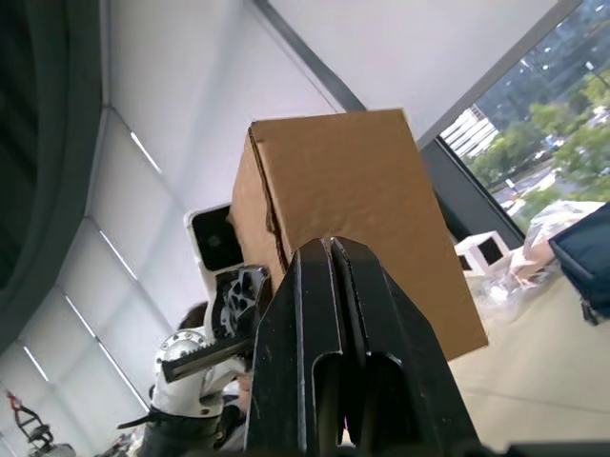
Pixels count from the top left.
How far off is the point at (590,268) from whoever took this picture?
Seen from the camera, the point at (590,268) lies at a depth of 39.1 cm.
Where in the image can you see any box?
(353,180)
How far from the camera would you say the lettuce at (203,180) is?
I can't spot any lettuce.
